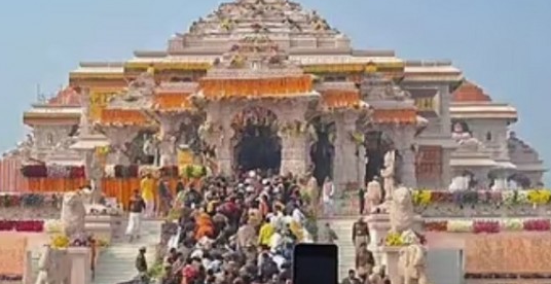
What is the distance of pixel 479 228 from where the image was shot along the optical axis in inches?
1284

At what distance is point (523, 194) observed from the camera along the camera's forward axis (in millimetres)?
39264

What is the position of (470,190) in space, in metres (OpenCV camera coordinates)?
(5.96, 1.49, 40.46)

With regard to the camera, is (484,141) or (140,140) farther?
(484,141)

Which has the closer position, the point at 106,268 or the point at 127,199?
the point at 106,268

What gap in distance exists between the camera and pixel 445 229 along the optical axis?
32.8 meters

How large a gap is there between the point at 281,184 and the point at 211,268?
593 inches

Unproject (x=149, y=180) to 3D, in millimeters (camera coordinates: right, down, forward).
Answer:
(-3612, 1105, 37778)

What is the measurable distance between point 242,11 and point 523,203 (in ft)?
70.2

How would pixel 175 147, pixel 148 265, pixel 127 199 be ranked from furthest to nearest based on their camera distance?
pixel 175 147 → pixel 127 199 → pixel 148 265

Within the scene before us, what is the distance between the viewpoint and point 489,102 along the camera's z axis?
6314cm

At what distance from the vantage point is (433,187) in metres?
51.8

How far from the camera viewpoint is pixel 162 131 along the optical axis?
151 feet

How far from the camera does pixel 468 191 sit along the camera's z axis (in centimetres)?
3918

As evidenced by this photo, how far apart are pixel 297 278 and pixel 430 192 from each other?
1412 inches

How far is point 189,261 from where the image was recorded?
2077 cm

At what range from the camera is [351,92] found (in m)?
45.0

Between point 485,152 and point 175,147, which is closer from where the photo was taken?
point 175,147

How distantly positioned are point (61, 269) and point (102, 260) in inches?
155

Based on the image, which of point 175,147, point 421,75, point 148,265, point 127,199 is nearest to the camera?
point 148,265

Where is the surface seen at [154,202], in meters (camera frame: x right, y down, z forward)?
(-3.43, 1.71, 37.43)

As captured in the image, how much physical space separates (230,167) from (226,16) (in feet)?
47.7

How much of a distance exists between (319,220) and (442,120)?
21630mm
